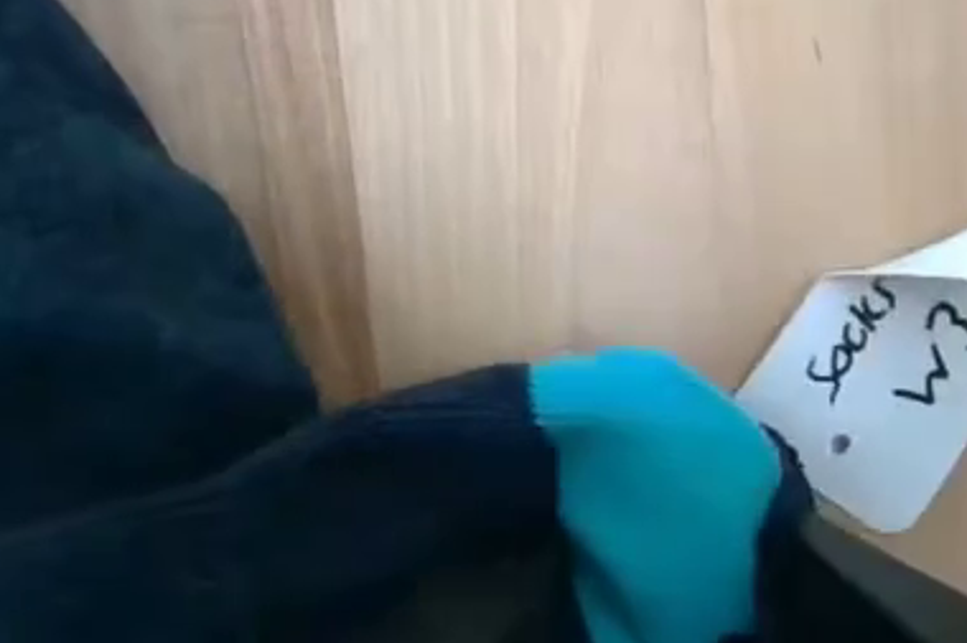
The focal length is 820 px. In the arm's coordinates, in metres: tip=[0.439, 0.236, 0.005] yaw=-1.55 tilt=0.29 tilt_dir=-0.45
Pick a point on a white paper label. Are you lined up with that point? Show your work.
White paper label: at (930, 364)
Going straight down, the gripper lands at: (672, 555)
Error right in the picture ~ 0.037 m
Error up in the picture ~ 0.025 m
Picture right, in the arm's axes = (cos(yaw), sin(yaw)) = (cos(-1.55), sin(-1.55)) = (0.021, -1.000)
Picture up, in the arm's axes = (-sin(yaw), cos(yaw)) = (1.000, 0.021)
Move = error right * picture right + error up * picture up = 0.037 * (0.021, -1.000) + 0.025 * (1.000, 0.021) = (0.026, -0.036) m
Goal = tip + move = (0.439, 0.236) + (0.026, -0.036) = (0.465, 0.200) m
Distance to move = sqrt(0.026**2 + (-0.036)**2) = 0.044 m
Lined up (within 0.02 m)? 0.044 >= 0.02, so no
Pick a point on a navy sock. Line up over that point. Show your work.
Navy sock: at (657, 557)
Going straight down, the gripper lands at: (672, 555)
Error right in the picture ~ -0.005 m
Error up in the picture ~ 0.004 m
Picture right, in the arm's axes = (cos(yaw), sin(yaw)) = (cos(-1.55), sin(-1.55)) = (0.021, -1.000)
Picture up, in the arm's axes = (-sin(yaw), cos(yaw)) = (1.000, 0.021)
Move = error right * picture right + error up * picture up = -0.005 * (0.021, -1.000) + 0.004 * (1.000, 0.021) = (0.004, 0.005) m
Goal = tip + move = (0.439, 0.236) + (0.004, 0.005) = (0.443, 0.241) m
Distance to move = sqrt(0.004**2 + 0.005**2) = 0.006 m
Already lined up (within 0.02 m)? 0.006 < 0.02, so yes
